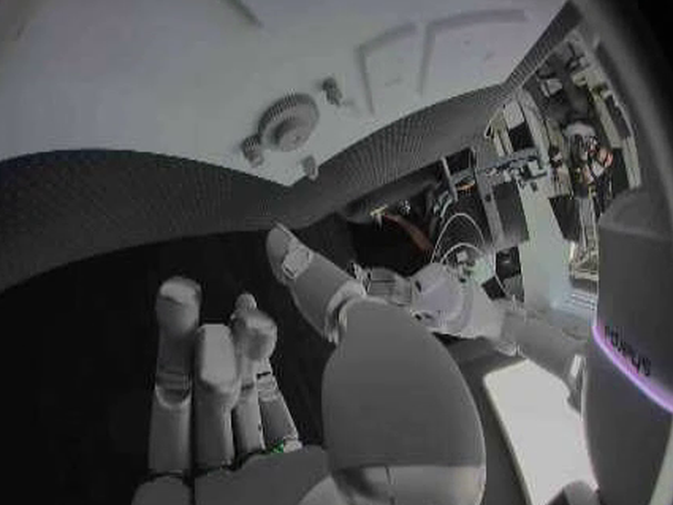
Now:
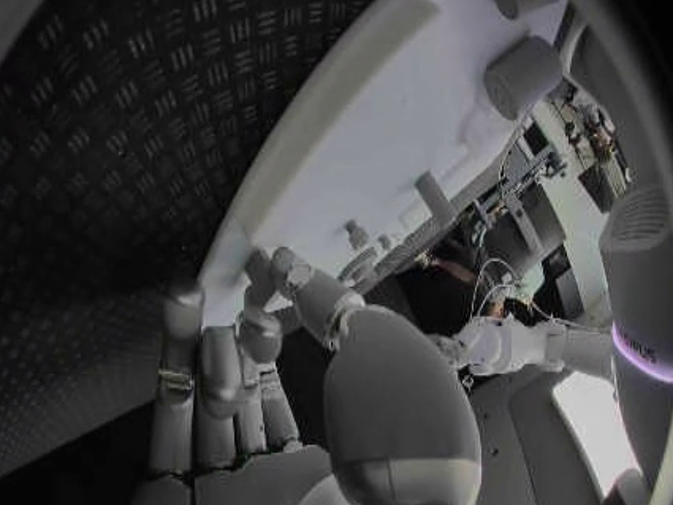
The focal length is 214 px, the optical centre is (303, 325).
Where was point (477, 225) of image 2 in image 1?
[442, 196]
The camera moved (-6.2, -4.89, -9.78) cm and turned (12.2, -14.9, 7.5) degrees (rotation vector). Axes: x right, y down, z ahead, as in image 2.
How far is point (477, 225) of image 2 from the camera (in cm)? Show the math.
Same point in image 1: (442, 196)
Lens distortion: too large to triangulate
Estimated depth ≈ 110.8 cm
